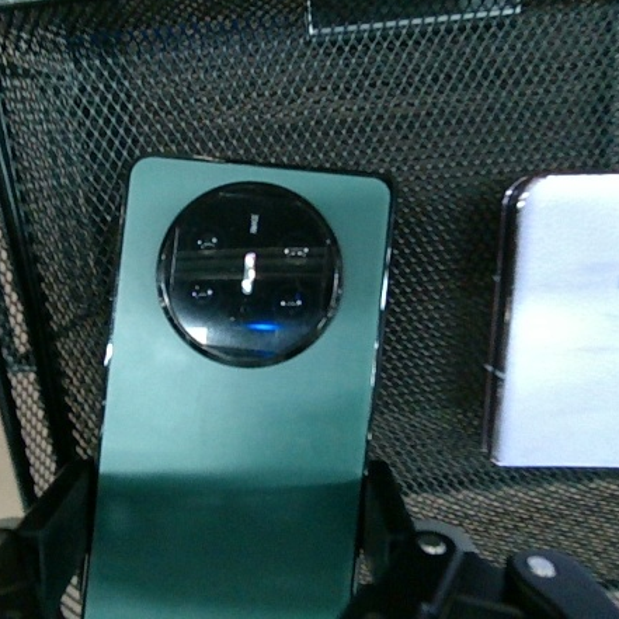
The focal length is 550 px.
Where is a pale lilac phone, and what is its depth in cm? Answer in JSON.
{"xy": [609, 319], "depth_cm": 14.4}
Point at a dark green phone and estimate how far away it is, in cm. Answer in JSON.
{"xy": [243, 409], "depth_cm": 13.4}
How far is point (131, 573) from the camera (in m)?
0.134
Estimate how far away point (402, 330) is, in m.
0.291
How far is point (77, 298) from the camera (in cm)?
18.9
